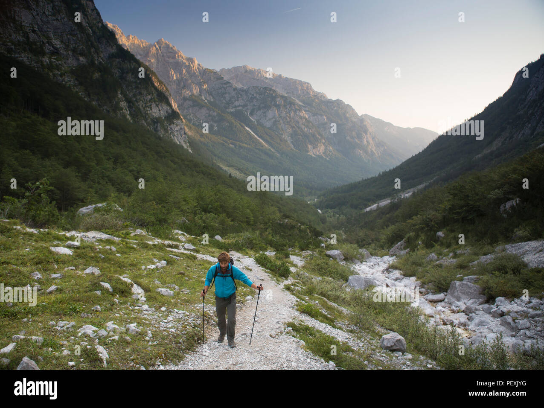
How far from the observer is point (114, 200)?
25700mm

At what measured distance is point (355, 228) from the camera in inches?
3080

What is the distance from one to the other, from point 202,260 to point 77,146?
4968 centimetres

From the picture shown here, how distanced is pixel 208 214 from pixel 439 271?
27.1m

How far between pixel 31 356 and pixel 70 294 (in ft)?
9.84

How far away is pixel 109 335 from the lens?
221 inches

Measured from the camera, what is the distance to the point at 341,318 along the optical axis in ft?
37.7

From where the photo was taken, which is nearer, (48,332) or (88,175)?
(48,332)

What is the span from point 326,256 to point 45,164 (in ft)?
143

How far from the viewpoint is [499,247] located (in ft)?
59.4

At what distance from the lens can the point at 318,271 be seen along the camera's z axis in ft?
75.9

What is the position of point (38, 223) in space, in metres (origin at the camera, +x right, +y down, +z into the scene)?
(-15.32, 1.27, 15.60)

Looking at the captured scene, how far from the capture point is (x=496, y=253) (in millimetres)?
17735

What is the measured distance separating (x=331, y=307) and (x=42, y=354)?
11672mm

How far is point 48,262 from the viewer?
8401 mm

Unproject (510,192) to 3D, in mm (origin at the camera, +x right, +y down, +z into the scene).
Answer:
(21980, -1081, 22251)

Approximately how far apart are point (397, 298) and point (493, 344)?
7049 millimetres

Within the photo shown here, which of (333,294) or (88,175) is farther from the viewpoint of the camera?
(88,175)

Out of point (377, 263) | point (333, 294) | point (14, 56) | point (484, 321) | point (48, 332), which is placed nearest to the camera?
point (48, 332)

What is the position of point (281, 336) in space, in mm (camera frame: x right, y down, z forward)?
(328, 4467, 8113)

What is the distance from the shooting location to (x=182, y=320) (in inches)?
296
